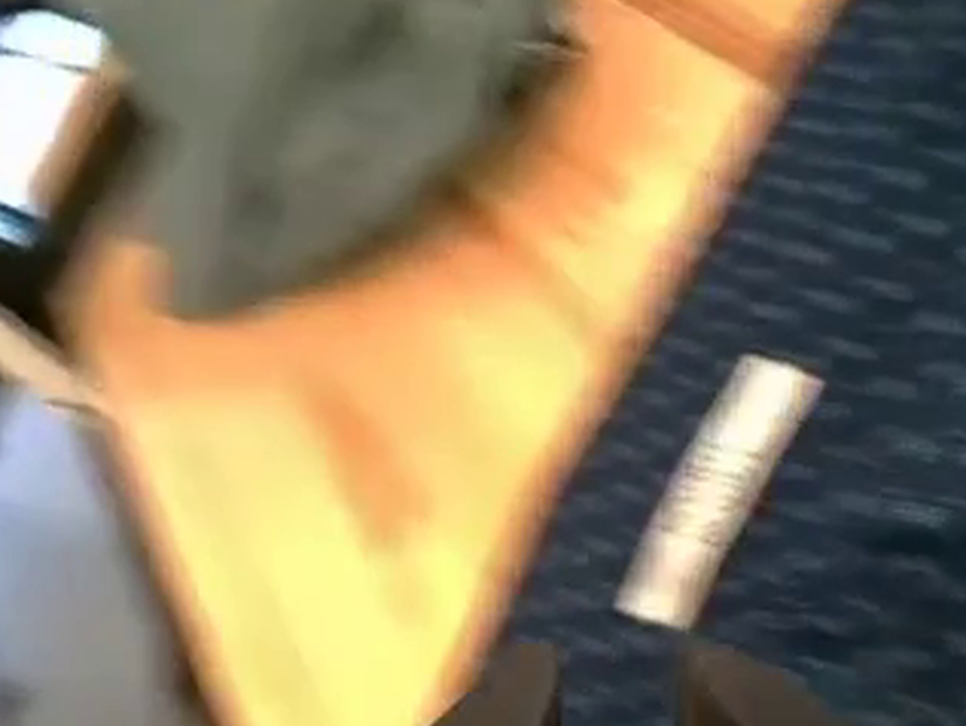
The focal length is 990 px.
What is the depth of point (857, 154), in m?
0.280
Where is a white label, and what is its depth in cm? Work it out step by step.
Pixel: (714, 495)
Opposite edges: (641, 621), (787, 363)
Size in pixels = √((787 - 641)² + (621 - 363)²) = 296 px
Physical size ≈ 8.6 cm
Distance = focal length × physical size / size in pixels = 990 × 8.6 / 296 = 28.8 cm
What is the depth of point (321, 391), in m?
0.429
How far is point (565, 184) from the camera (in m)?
0.363
